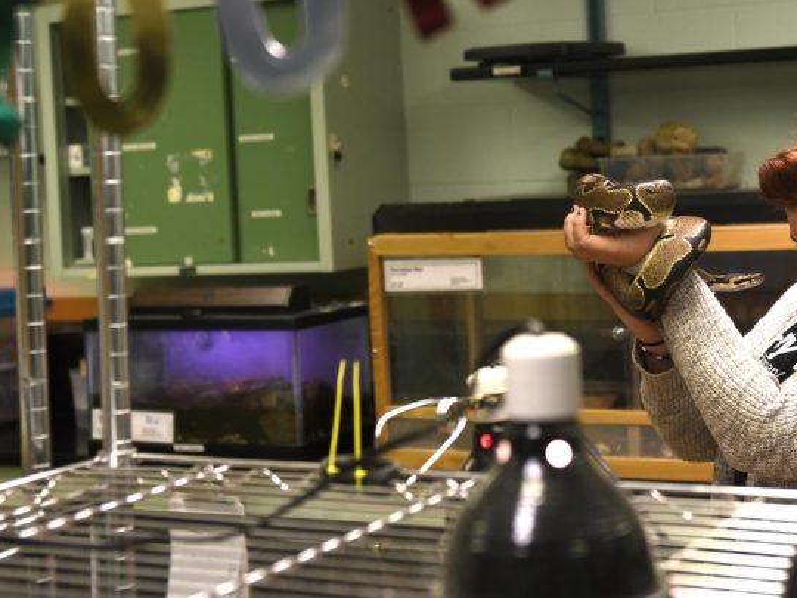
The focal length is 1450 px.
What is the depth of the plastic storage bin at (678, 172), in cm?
337.7
